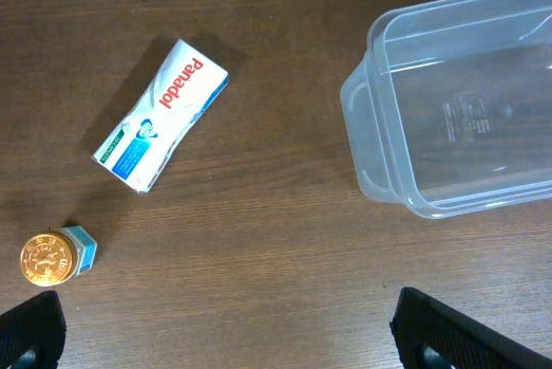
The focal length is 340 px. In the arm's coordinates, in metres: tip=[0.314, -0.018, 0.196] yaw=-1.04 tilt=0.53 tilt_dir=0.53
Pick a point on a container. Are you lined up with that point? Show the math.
Container: at (455, 90)
Spot straight below the gripper: (230, 243)
Offset right in the image: about 0.204 m
Offset up in the image: about 0.140 m
Image right, in the arm's axes = (cos(yaw), sin(yaw)) = (cos(-1.04), sin(-1.04)) = (0.506, -0.862)
Image up, in the arm's axes = (-sin(yaw), cos(yaw)) = (0.862, 0.506)
Move = offset right * image right + offset up * image up = 0.204 * (0.506, -0.862) + 0.140 * (0.862, 0.506) = (0.224, -0.105) m
Target = tip + move = (0.314, -0.018) + (0.224, -0.105) = (0.538, -0.123) m
Length of the move = sqrt(0.224^2 + (-0.105)^2) = 0.247 m
Lined up (within 0.02 m)? 0.247 >= 0.02, so no
